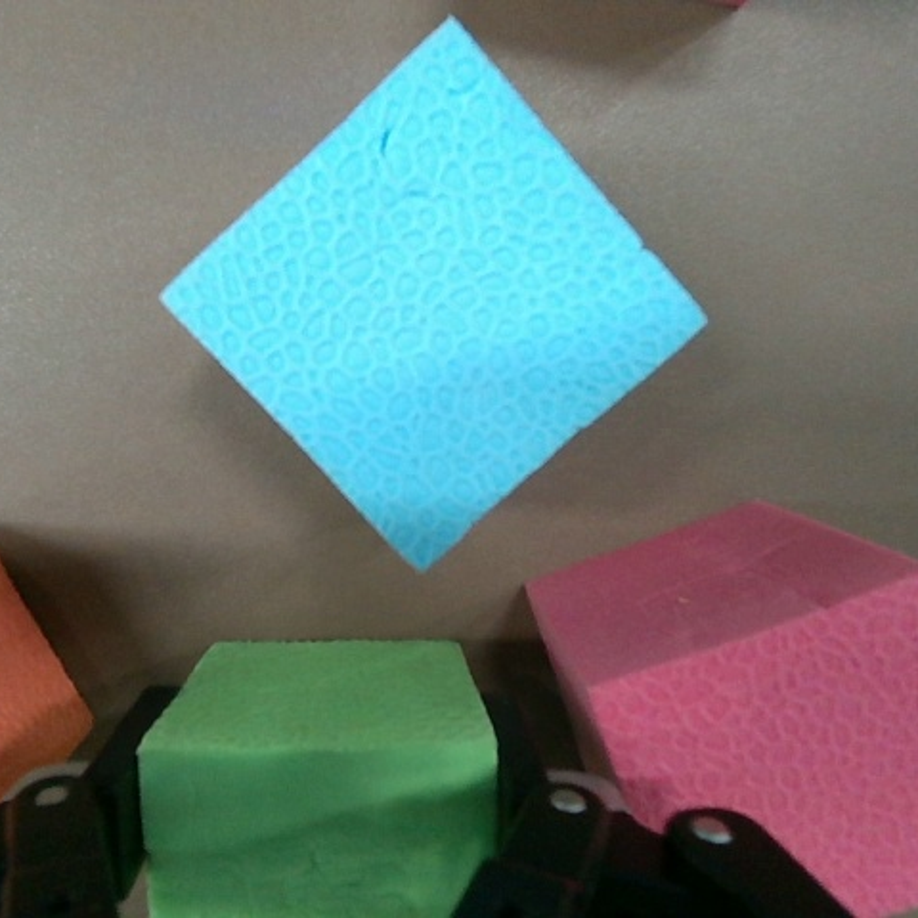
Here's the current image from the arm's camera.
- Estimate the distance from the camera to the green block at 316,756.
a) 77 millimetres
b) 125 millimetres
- b)
